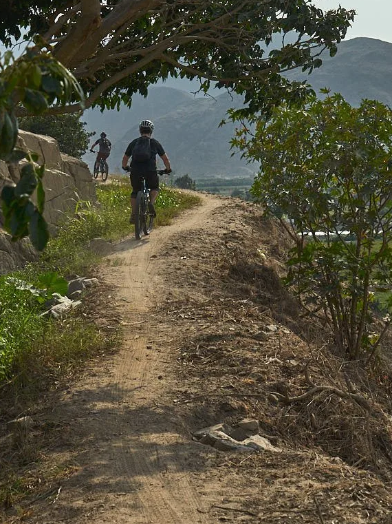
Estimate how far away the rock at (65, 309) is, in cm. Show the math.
Opposite edges: (50, 318), (78, 300)
Physical size: about 36.0 cm
Size in the image = sqrt((78 - 50)^2 + (318 - 300)^2) = 33 px
Focal length: about 750 px
Distance = focal length * physical size / size in the image = 750 * 36.0 / 33 = 818.2 cm
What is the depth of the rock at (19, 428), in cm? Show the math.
Opposite edges: (20, 416), (20, 443)
Physical size: about 18.9 cm
Size in the image = 443 - 416 = 27 px
Distance = focal length * physical size / size in the image = 750 * 18.9 / 27 = 525.0 cm
